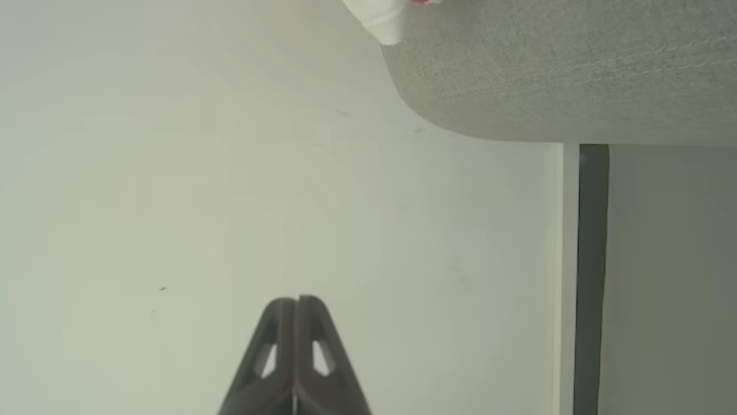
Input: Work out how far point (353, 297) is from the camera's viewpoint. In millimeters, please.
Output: Approximately 656 mm
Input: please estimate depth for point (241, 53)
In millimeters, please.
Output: Approximately 595 mm
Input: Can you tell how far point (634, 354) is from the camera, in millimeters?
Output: Approximately 647 mm
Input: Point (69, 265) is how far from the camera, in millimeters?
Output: Approximately 562 mm
